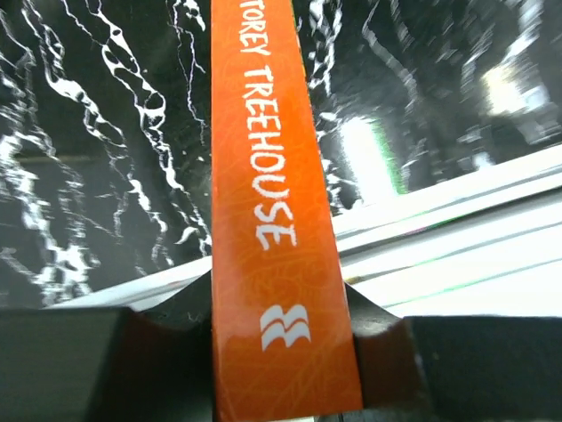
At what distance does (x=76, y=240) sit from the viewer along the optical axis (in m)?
0.317

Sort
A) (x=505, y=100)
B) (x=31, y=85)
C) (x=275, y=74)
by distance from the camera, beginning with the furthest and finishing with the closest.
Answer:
(x=31, y=85)
(x=505, y=100)
(x=275, y=74)

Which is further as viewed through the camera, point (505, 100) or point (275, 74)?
point (505, 100)

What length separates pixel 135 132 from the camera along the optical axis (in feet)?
0.960

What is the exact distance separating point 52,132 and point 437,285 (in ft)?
1.168

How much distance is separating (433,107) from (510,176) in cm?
8.2

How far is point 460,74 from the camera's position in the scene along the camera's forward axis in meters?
0.258

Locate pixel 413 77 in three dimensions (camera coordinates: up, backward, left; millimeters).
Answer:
(101, -262, -100)

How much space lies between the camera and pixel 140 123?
0.954ft

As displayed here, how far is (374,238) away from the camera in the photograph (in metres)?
0.288

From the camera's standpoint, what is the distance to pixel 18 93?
298mm

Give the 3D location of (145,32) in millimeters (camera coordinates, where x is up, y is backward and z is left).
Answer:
(144, -278, 109)

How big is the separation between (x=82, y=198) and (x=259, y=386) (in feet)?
1.004

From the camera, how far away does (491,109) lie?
25.9cm

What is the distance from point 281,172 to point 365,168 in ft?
0.681

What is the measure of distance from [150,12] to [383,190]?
0.766 feet

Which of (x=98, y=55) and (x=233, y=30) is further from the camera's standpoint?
(x=98, y=55)

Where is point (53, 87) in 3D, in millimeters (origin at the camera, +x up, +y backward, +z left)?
(105, -294, 194)

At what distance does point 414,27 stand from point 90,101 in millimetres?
267

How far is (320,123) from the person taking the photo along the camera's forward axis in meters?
0.275

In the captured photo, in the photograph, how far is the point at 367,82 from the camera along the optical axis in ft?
0.872

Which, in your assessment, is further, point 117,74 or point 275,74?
point 117,74

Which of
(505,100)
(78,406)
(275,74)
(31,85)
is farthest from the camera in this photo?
(31,85)
